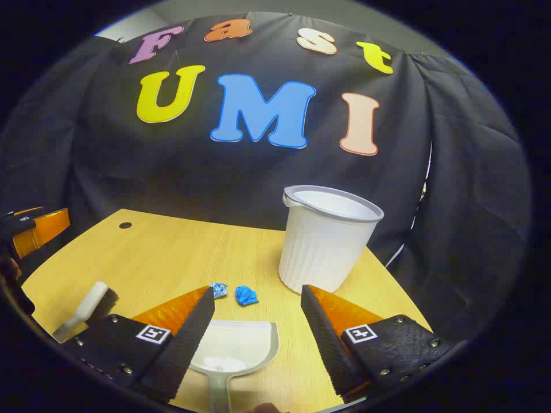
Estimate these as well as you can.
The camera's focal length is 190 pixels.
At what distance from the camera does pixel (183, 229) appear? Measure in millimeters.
583 mm
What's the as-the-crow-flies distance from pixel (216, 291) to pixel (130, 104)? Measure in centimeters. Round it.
83 cm
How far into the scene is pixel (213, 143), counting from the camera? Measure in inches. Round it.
22 in
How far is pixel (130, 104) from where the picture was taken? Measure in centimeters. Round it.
45 cm
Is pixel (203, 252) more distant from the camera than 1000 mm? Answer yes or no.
no
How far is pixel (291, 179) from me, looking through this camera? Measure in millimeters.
637 mm
